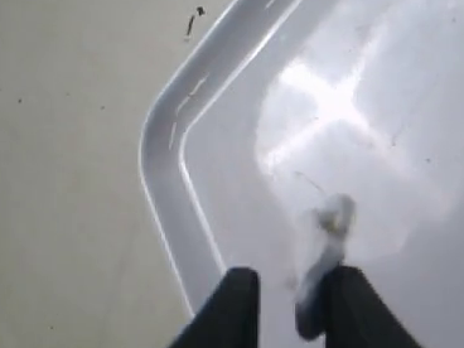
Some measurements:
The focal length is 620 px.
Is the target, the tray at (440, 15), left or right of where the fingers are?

right

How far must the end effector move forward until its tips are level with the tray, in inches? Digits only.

3.1

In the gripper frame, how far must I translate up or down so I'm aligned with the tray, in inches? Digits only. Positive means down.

-1.8

